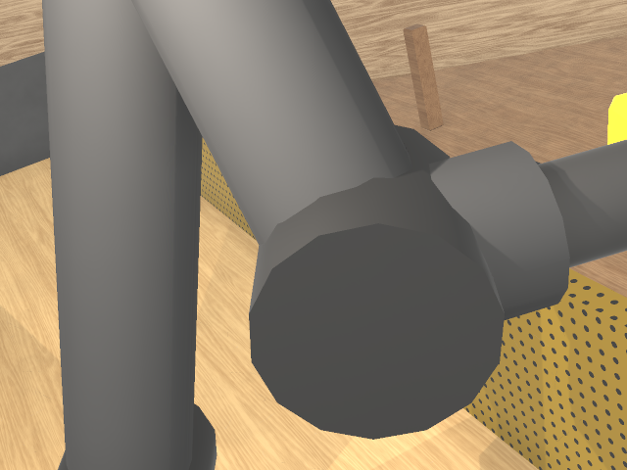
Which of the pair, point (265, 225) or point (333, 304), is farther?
point (265, 225)

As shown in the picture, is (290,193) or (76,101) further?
(76,101)

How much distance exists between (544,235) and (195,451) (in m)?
0.279

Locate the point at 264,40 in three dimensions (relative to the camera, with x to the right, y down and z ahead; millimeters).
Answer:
(-18, -71, 333)

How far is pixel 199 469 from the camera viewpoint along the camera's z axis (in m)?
0.534

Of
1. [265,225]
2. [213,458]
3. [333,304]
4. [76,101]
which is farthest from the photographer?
[213,458]

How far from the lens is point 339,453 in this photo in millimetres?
710

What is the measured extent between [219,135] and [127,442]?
202 millimetres

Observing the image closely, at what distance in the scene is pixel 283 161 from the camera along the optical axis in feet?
1.104

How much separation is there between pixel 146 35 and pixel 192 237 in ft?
0.354

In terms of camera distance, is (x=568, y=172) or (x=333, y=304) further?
(x=568, y=172)

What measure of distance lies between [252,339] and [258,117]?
3.20 inches

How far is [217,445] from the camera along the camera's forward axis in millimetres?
753

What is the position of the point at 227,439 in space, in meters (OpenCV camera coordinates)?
(-0.071, 0.170, 0.757)

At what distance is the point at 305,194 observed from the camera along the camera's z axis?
33.6 centimetres

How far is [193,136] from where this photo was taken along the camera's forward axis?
41.9 cm

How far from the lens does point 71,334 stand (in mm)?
454

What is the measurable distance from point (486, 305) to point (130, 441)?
0.234 meters

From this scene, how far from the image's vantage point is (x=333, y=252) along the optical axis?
311 mm

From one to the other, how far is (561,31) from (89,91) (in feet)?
10.739

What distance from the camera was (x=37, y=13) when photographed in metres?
3.616

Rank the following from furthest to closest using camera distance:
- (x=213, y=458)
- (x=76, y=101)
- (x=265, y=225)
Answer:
(x=213, y=458) > (x=76, y=101) > (x=265, y=225)

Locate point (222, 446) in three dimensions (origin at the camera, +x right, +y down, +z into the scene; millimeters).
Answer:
(-75, 174, 751)
